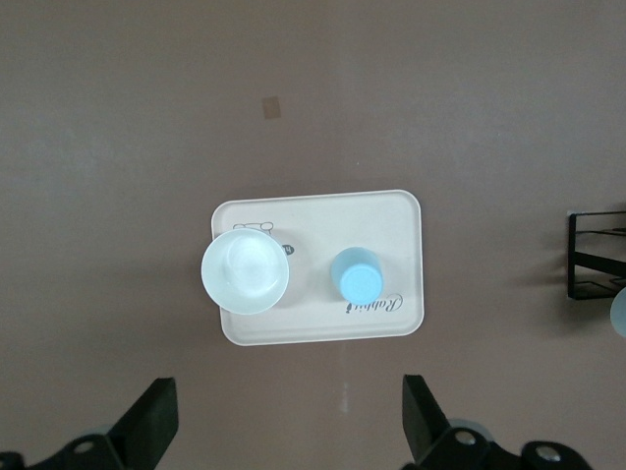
In this image, the depth of the beige tray located at (391,210) is roughly 55.8 cm.
The Euclidean distance from the beige tray located at (391,210) to the light blue cup located at (357,274) measures 12.8 cm.
The white bowl located at (246,272) has a depth from the camera of 55.6 cm.
From where the picture was taken, the light blue cup located at (357,274) is about 48.3 cm away.
